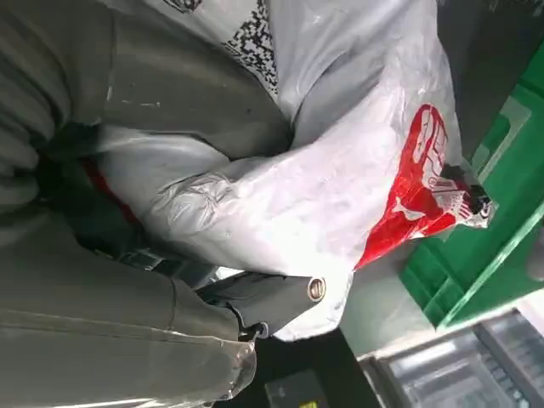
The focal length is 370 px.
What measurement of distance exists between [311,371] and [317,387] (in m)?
0.014

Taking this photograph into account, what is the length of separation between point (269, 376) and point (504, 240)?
250 mm

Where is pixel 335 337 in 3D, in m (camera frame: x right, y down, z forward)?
(0.060, 0.126, 0.341)

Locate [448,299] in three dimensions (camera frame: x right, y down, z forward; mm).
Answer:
(199, 108, 402)

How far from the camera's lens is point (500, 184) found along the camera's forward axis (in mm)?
330

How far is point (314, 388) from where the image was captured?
1.008 ft

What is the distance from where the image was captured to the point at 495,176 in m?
0.335

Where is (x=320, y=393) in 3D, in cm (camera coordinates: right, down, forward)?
(4.1, 15.9, 30.5)

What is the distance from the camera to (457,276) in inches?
15.23

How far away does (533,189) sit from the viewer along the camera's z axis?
0.303 meters

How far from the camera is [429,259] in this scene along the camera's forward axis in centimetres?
42.0

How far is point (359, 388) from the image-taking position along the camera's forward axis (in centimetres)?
31.0

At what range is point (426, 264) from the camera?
16.79 inches

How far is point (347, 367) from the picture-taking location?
1.056 ft
